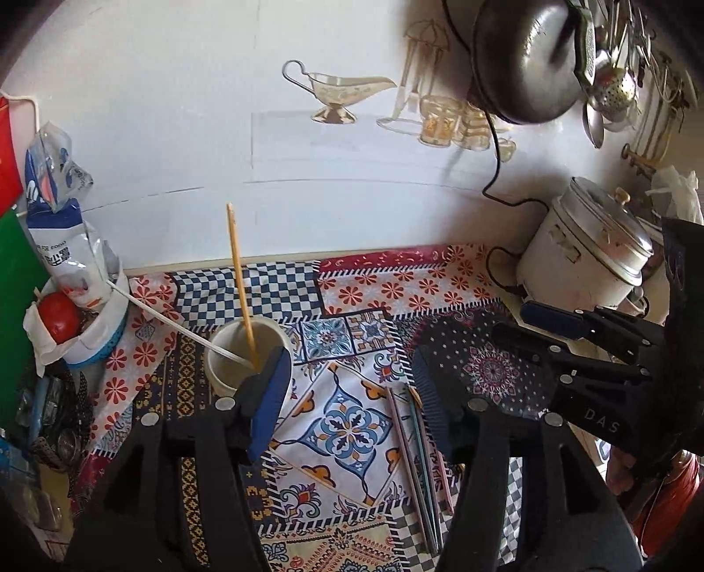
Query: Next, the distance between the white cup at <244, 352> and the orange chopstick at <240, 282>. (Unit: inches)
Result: 3.1 inches.
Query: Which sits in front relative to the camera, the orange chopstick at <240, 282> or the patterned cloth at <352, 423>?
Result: The orange chopstick.
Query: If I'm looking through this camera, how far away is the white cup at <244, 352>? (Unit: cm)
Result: 27.2 centimeters.
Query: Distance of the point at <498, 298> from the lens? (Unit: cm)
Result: 48.9 centimeters.
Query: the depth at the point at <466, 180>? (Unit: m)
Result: 0.392 meters.
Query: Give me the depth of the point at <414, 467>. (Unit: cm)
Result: 26.3 centimeters.
